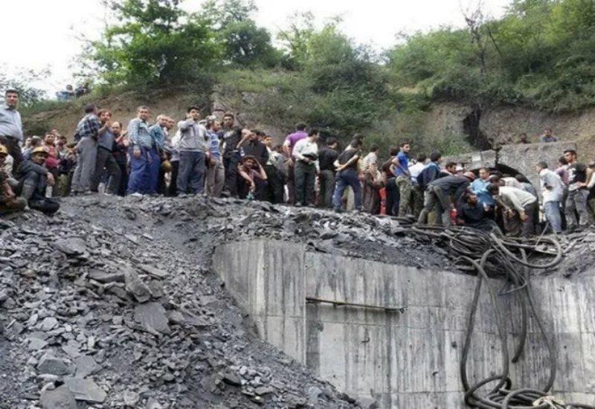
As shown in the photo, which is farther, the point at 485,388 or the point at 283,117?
the point at 283,117

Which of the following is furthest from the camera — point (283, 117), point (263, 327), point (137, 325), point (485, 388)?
point (283, 117)

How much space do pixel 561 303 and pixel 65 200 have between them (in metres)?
8.02

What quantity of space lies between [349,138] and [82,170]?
1557 cm

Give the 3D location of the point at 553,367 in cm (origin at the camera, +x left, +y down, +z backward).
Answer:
(-406, 259, -1145)

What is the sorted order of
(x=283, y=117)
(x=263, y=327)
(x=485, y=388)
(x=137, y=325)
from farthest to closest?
(x=283, y=117) > (x=485, y=388) > (x=263, y=327) > (x=137, y=325)

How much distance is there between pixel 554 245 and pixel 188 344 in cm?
761

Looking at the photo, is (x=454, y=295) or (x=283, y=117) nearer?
(x=454, y=295)

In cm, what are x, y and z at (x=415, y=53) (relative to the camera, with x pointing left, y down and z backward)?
(-479, -615, -2934)

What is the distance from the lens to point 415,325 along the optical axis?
416 inches

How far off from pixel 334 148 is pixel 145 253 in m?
5.98

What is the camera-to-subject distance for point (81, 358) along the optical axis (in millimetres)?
6734

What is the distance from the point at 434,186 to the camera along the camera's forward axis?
12820 mm

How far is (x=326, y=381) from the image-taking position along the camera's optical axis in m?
8.83

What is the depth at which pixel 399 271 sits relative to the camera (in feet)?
34.6

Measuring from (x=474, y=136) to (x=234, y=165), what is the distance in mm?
15500

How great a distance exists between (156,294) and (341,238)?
3.77 m

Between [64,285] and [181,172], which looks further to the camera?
[181,172]

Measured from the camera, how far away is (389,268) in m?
10.4

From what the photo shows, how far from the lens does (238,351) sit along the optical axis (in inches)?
312

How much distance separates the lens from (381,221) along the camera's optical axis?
12.7m

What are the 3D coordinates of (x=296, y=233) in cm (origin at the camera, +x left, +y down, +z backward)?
(2, 41, -1037)

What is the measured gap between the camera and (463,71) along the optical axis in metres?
27.2
